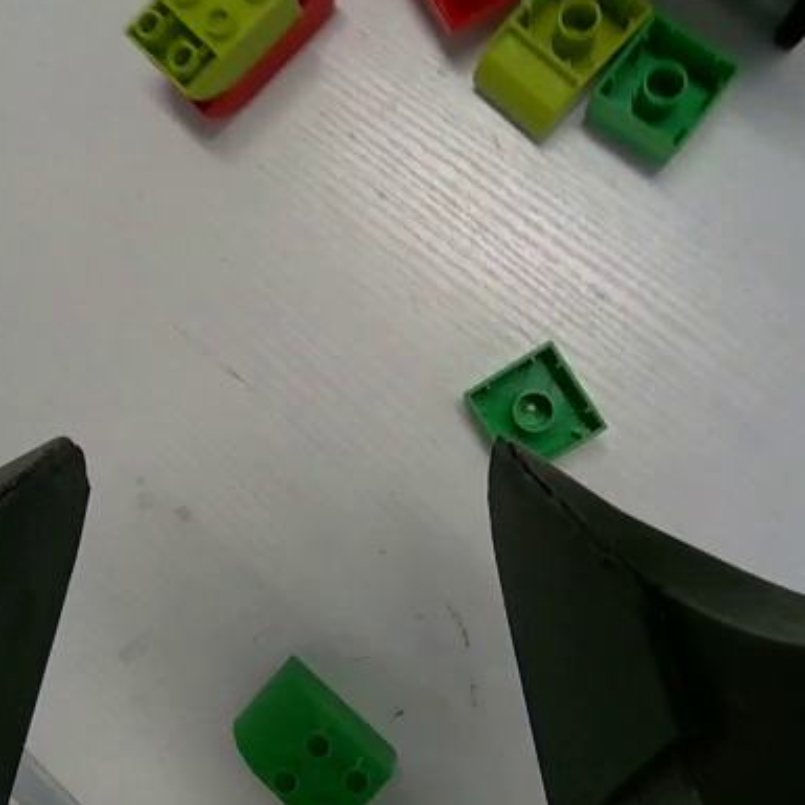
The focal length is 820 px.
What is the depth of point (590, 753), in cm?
9.6
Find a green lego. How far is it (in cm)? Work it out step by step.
Location: (304, 741)
Endpoints: (256, 699), (367, 803)
Apparent span = sqrt((367 - 256)^2 + (803 - 699)^2) = 152 px
Real span ≈ 4.8 cm
Depth = focal length * real span / apparent span = 820 * 4.8 / 152 = 25.9 cm
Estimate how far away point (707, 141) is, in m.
0.266
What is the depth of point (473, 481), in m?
0.275
